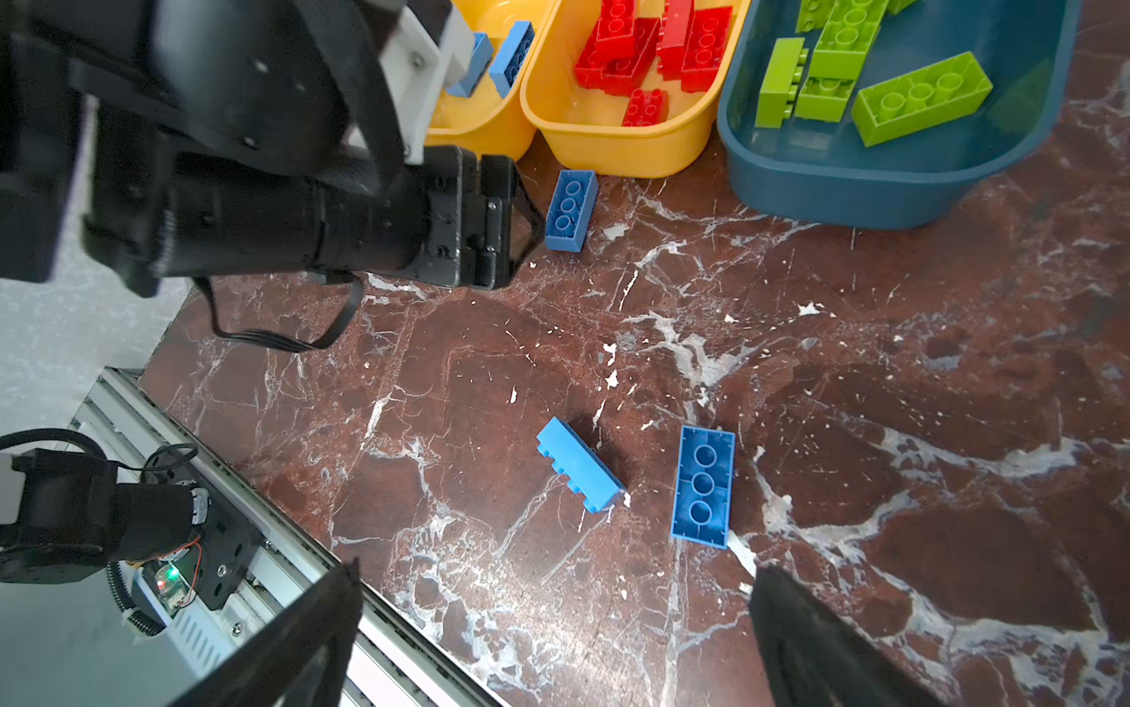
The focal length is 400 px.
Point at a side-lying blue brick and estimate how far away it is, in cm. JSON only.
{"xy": [581, 466], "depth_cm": 26.4}
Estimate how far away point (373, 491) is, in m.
0.351
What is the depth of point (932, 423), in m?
0.234
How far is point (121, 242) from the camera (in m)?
0.134
